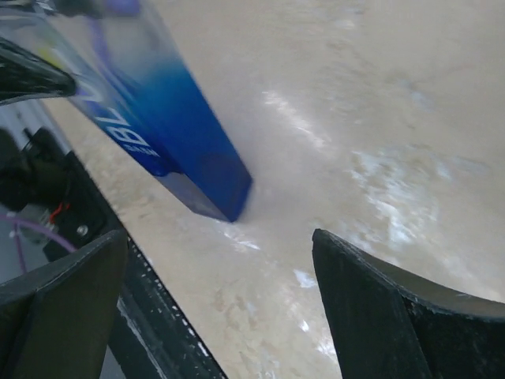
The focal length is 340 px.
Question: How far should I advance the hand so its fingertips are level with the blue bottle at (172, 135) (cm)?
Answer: I'd say 11.4 centimetres.

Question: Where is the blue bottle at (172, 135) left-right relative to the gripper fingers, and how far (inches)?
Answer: 1.3 inches left to line up with the blue bottle at (172, 135).

